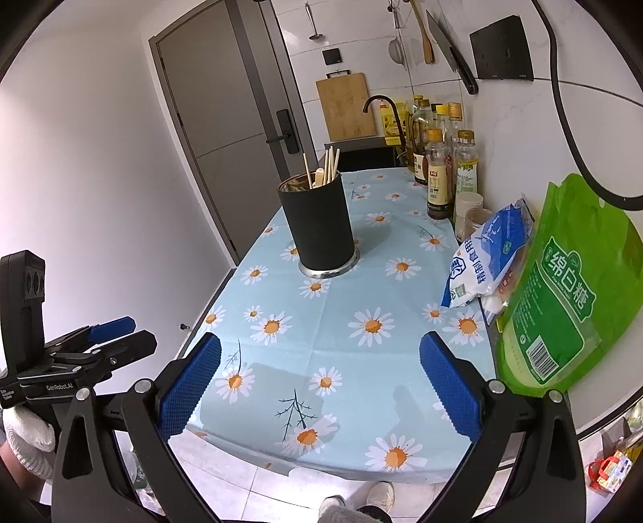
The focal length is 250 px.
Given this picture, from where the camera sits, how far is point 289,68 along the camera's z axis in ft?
3.33

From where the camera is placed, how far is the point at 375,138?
1.17 m

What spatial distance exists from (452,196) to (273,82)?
121.2 centimetres

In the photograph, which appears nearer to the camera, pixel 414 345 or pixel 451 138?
pixel 414 345

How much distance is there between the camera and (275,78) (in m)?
1.07

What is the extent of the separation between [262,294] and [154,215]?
4.466 ft

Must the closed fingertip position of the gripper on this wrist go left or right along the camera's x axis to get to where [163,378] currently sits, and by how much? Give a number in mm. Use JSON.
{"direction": "left", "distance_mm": 58}

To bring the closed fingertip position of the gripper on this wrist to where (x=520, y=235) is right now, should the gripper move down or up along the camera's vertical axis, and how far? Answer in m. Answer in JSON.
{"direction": "up", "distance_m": 0.073}

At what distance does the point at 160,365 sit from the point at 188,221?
3.426ft

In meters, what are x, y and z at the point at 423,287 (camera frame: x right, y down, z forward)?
(0.164, 0.032, 0.364)

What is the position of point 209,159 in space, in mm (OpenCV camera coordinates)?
(-766, -749, 1487)

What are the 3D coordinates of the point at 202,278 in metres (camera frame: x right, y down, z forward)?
(-0.902, 0.085, 1.771)

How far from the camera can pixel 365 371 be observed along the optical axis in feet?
0.92

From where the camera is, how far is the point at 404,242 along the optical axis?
1.527 feet

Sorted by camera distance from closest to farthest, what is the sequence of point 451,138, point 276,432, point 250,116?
point 276,432
point 451,138
point 250,116

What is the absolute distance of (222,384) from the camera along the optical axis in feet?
1.01

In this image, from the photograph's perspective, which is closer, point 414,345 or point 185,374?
point 185,374

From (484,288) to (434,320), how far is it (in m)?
0.09

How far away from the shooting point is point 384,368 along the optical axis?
27.9 cm

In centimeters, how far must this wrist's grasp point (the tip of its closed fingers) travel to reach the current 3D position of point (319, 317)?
24.5

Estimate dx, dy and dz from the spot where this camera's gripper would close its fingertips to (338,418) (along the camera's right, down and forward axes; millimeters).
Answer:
(22, 134, 111)

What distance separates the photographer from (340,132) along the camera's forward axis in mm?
1194

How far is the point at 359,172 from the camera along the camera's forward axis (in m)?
0.85

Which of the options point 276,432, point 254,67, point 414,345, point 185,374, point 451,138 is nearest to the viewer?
point 185,374

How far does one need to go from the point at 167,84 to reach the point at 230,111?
0.59 m

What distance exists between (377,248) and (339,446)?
14.12 inches
